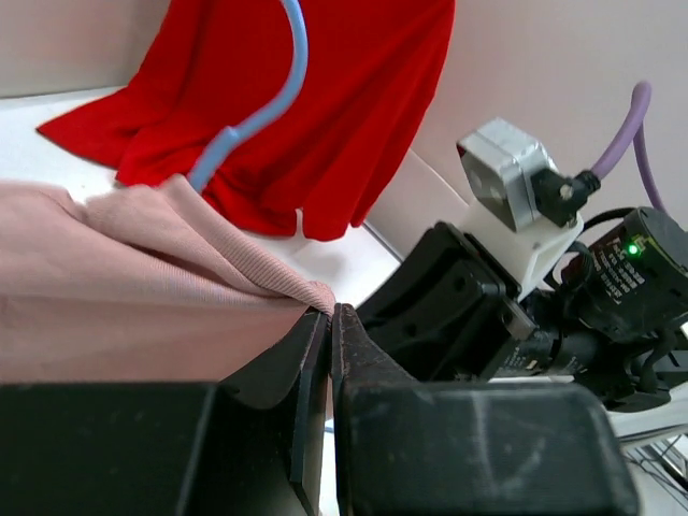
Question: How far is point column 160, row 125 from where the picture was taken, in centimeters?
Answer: about 63.6 centimeters

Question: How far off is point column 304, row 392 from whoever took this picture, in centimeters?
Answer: about 8.1 centimeters

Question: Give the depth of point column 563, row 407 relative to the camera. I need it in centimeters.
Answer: about 3.2 centimeters

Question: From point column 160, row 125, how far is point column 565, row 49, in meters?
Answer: about 0.587 meters

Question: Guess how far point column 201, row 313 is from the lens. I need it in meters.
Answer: about 0.154 meters

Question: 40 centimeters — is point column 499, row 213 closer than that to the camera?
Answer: yes

